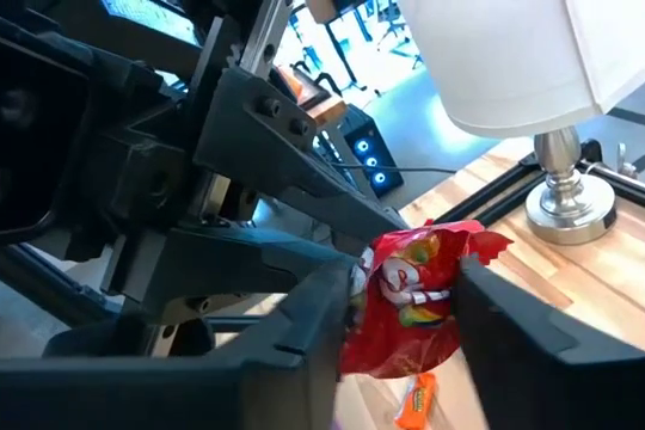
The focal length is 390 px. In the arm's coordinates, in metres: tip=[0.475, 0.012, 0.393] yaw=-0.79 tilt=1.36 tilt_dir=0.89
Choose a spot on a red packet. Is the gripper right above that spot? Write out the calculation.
Red packet: pixel (409, 287)
Going straight down, the gripper lands at: (410, 279)
Offset right in the image ≈ 0.001 m
Offset up in the image ≈ -0.008 m
Image right, in the arm's axes = (cos(yaw), sin(yaw)) = (cos(-0.79), sin(-0.79)) = (0.704, -0.710)
Image up, in the arm's axes = (-sin(yaw), cos(yaw)) = (0.710, 0.704)
Move = offset right · image right + offset up · image up = 0.001 · (0.704, -0.710) + (-0.008) · (0.710, 0.704) = (-0.005, -0.006) m
Goal = tip + move = (0.475, 0.012) + (-0.005, -0.006) = (0.470, 0.006) m
Length of the move = √((-0.005)² + (-0.006)²) = 0.008 m
Lined up (within 0.02 m)? 0.008 < 0.02, so yes
